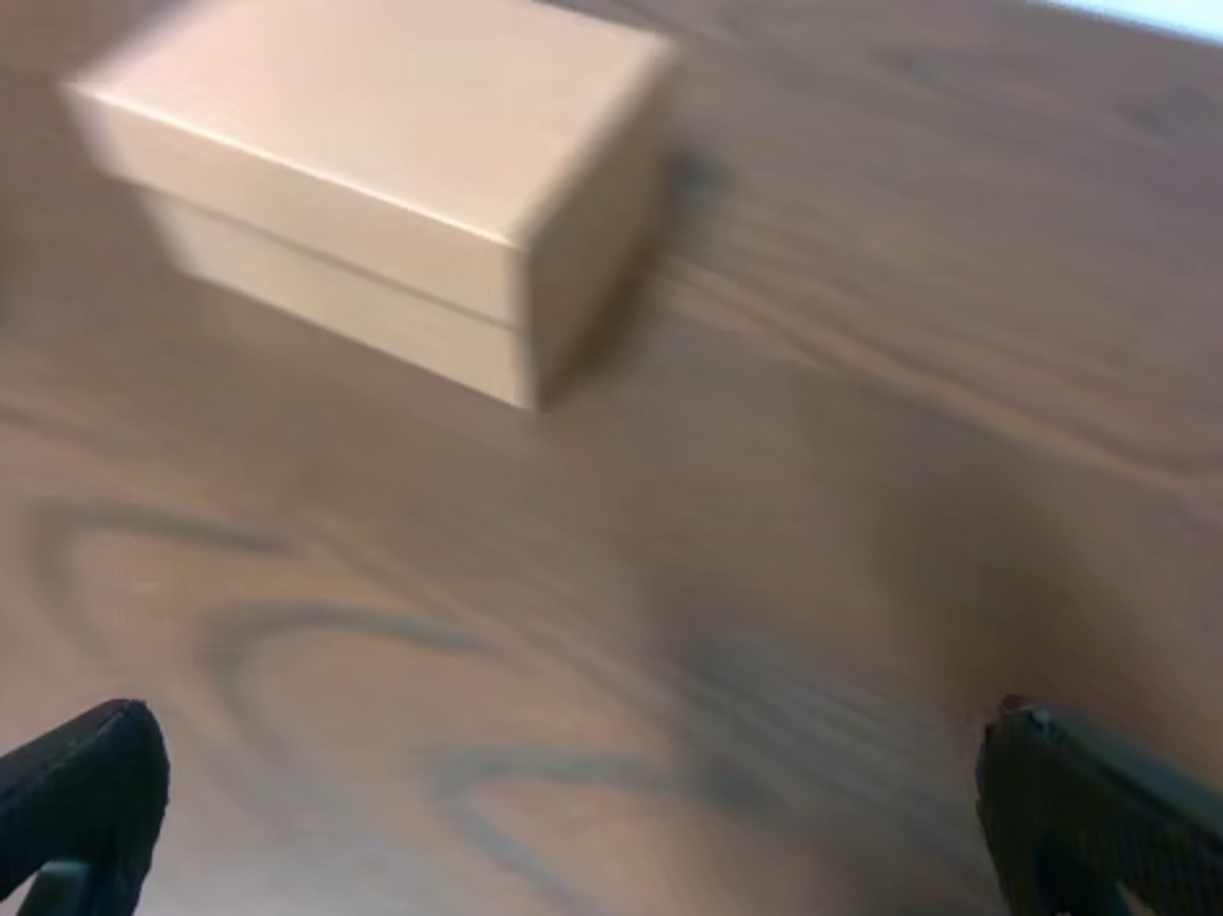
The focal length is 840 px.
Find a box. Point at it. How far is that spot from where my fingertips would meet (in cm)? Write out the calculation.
Where the fingertips would meet: at (563, 768), depth ≈ 9.5 cm
Box: at (385, 156), depth ≈ 29.7 cm
Ahead = object depth - fingertip depth = 29.7 - 9.5 = 20.2 cm
Right of the fingertips ≈ -6.4 cm
Down from the fingertips ≈ -14.3 cm
Distance = sqrt(ahead^2 + right^2 + down^2) = sqrt(20.2^2 + (-6.4)^2 + (-14.3)^2) = 25.6 cm
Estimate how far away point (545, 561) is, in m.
0.33
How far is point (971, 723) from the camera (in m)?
0.29
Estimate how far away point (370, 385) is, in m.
0.37
